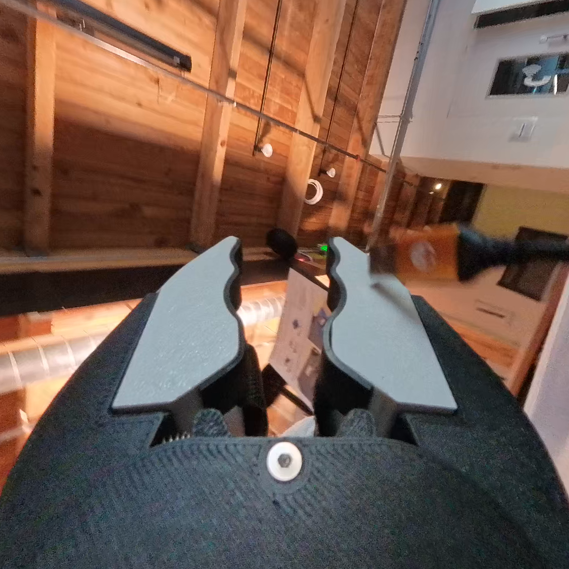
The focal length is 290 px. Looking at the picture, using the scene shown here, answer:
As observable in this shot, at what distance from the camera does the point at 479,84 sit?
365.7cm

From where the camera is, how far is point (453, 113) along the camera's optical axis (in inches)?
153.27

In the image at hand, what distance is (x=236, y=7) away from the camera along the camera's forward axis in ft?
7.094

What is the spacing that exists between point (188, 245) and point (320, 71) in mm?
2420

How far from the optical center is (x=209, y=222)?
274.1 centimetres

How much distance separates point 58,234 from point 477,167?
5.033 meters

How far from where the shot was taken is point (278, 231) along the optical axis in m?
3.229

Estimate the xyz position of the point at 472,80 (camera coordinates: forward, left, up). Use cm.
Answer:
(369.8, -250.9, 276.0)

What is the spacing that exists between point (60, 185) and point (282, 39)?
2.555m

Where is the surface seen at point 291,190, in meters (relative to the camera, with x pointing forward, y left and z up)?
(3.531, -0.083, 1.184)

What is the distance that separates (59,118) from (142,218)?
89.1 cm

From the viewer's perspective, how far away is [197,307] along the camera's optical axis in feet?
0.290

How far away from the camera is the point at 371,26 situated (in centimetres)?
371.6

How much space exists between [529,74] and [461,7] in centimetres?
136.7

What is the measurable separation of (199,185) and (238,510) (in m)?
2.975

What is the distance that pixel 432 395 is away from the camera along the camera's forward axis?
2.65 inches

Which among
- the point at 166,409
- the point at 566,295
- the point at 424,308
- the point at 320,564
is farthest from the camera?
the point at 566,295

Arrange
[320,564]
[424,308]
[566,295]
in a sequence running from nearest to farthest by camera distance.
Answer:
1. [320,564]
2. [424,308]
3. [566,295]

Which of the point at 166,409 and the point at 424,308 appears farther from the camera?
the point at 424,308

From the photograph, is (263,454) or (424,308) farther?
(424,308)

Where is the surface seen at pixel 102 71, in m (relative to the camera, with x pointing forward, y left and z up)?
(1.937, 1.287, 1.514)

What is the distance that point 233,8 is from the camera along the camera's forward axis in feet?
7.199
